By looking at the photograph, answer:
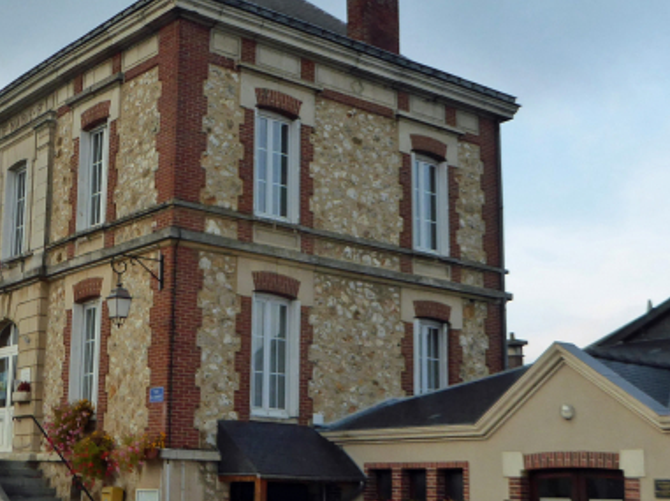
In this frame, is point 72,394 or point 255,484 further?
point 72,394

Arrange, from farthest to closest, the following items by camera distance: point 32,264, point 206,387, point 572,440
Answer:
point 32,264, point 206,387, point 572,440

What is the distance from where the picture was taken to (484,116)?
2132 cm

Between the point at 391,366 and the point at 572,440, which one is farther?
the point at 391,366

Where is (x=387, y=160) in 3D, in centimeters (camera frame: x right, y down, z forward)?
(95, -161, 1936)

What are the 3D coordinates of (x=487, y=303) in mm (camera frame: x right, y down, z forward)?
(2917, 1005, 20449)

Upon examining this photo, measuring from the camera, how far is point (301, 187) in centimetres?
1785

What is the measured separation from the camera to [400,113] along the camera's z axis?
19670 mm

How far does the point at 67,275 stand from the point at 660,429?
10.3 meters

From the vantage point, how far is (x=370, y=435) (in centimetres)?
1620

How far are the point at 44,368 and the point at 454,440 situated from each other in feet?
25.0

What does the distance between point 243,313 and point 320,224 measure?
2.33 metres

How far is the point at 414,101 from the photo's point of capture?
66.0 feet

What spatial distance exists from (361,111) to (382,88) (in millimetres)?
757

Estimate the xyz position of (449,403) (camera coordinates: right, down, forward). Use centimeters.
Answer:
(179, 239, 1673)

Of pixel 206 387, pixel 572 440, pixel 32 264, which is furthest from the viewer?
pixel 32 264

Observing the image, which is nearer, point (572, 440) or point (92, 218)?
point (572, 440)

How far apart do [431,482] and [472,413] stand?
117 centimetres

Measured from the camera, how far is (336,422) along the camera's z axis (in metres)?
17.3

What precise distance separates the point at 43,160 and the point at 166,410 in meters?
6.38

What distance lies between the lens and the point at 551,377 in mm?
13818

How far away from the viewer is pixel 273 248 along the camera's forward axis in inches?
671

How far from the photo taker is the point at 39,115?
19938 mm
